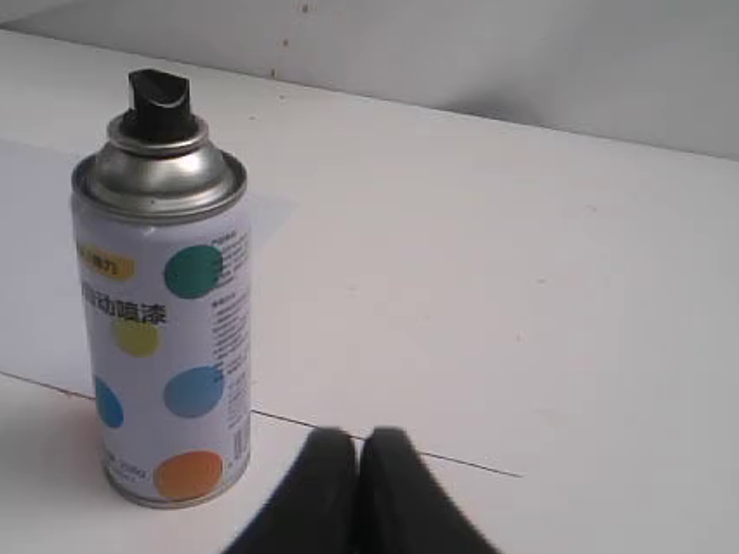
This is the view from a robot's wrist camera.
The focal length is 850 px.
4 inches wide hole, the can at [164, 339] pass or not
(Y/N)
Y
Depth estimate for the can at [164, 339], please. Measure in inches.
11.6 inches
